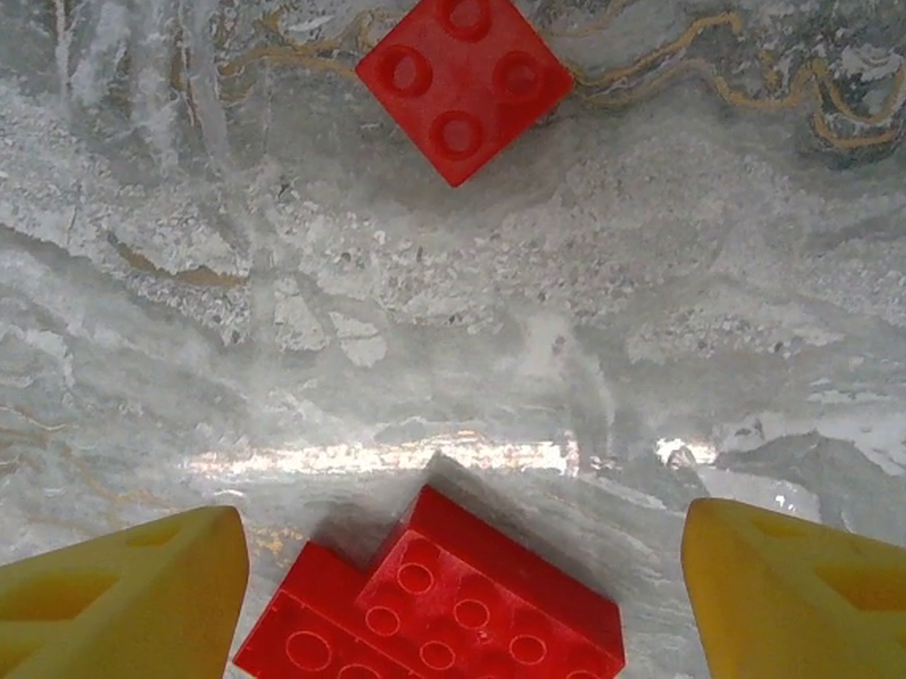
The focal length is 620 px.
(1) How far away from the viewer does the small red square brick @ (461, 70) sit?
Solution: Its depth is about 11.9 cm.
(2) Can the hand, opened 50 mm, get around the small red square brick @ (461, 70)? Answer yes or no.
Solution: Yes
